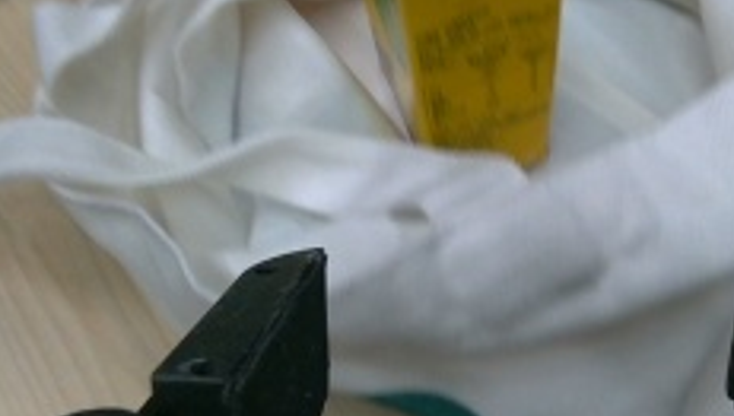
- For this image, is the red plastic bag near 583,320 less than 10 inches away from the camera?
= No red plastic bag in view.
